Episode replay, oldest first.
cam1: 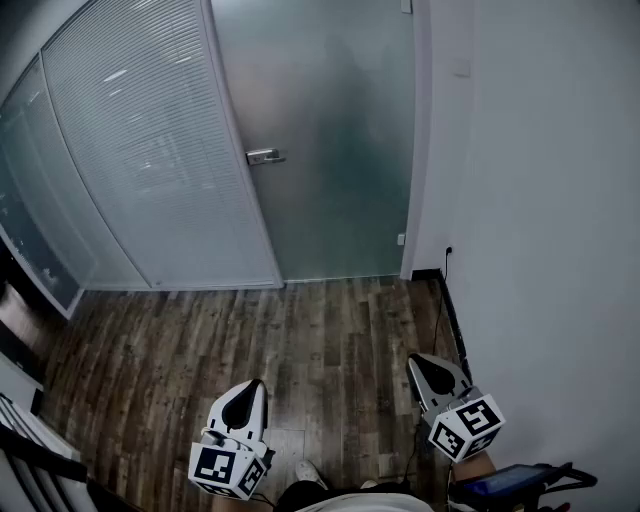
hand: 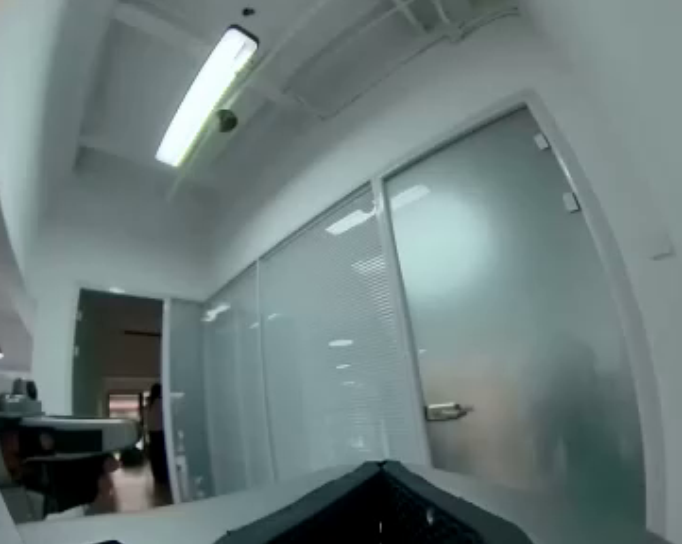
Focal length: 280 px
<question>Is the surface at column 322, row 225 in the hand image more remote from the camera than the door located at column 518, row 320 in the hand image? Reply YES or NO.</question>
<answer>YES.</answer>
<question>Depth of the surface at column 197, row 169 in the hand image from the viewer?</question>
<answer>Approximately 3.02 metres.</answer>
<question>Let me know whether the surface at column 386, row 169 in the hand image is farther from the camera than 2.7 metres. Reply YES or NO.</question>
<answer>NO.</answer>
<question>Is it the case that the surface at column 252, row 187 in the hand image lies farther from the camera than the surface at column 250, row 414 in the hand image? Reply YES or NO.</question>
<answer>YES.</answer>
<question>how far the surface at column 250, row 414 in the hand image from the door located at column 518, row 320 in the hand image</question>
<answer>Approximately 1.98 metres.</answer>
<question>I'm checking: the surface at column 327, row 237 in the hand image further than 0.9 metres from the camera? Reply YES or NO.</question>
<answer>YES.</answer>
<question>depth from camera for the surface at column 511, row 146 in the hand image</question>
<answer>Approximately 1.17 metres.</answer>
